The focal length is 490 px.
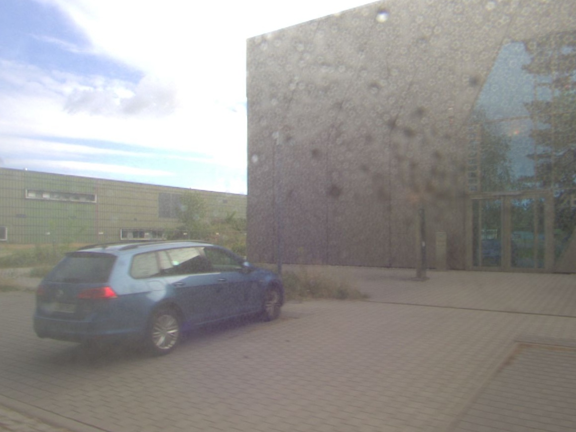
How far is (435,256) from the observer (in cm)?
1745

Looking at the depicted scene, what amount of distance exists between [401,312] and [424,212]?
583 cm

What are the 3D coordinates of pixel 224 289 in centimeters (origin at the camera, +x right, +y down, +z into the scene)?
(-99, 111, 766)

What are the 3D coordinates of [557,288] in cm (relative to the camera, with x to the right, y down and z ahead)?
(675, 174, 1208)

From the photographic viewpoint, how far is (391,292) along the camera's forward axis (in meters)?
12.1

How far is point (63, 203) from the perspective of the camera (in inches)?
2843

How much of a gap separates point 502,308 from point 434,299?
155cm

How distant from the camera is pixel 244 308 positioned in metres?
8.09

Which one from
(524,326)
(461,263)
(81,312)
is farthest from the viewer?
(461,263)

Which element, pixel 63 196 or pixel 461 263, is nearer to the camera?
pixel 461 263

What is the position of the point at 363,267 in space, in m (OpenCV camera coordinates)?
(2.95, 1.91, 18.90)

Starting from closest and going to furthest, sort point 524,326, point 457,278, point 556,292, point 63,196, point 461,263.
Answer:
point 524,326
point 556,292
point 457,278
point 461,263
point 63,196

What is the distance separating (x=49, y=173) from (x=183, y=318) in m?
71.8

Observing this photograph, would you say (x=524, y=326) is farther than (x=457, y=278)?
No

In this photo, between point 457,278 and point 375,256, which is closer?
point 457,278

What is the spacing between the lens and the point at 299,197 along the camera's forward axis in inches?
818

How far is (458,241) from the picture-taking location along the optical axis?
667 inches

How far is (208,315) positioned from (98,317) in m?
1.79

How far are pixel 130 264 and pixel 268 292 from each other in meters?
3.00

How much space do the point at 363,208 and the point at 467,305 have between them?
371 inches

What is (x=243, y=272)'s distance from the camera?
8225mm

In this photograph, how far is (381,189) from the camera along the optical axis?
61.3 ft

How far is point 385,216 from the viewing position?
18.6m
